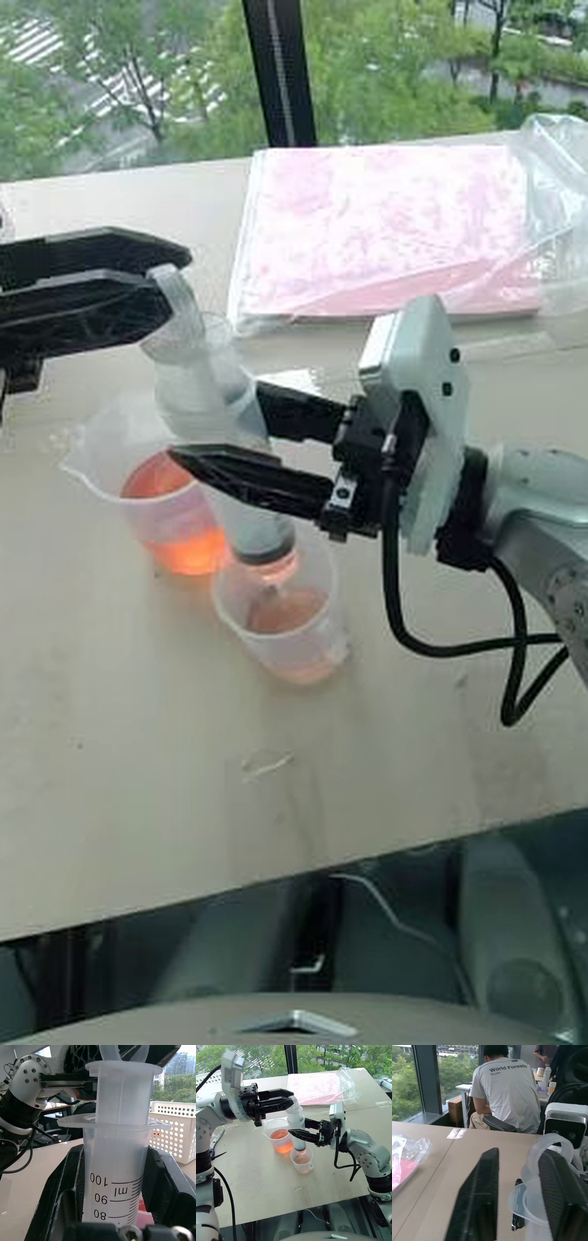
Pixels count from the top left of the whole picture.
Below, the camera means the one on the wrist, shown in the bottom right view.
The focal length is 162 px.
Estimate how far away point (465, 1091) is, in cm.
128.4
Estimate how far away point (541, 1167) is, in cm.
9.3
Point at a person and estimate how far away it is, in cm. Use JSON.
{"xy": [506, 1090], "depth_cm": 97.9}
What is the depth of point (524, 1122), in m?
1.033
